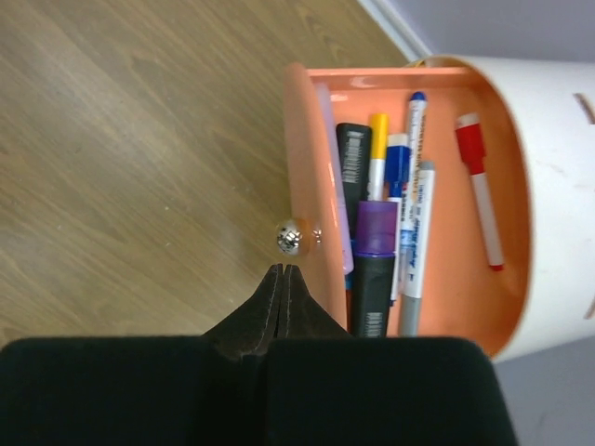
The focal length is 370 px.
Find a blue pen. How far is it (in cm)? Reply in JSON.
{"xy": [397, 150], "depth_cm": 23.7}
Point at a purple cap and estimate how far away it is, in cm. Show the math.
Pixel: (376, 216)
Endpoints: (374, 256), (378, 202)
Size in pixels = √((378 − 374)² + (256 − 202)²) = 54 px
Physical size ≈ 3.3 cm
Distance = focal length × physical size ÷ size in pixels = 370 × 3.3 ÷ 54 = 22.6 cm
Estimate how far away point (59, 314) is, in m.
0.361
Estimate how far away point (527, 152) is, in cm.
18.6
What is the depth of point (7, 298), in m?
0.350
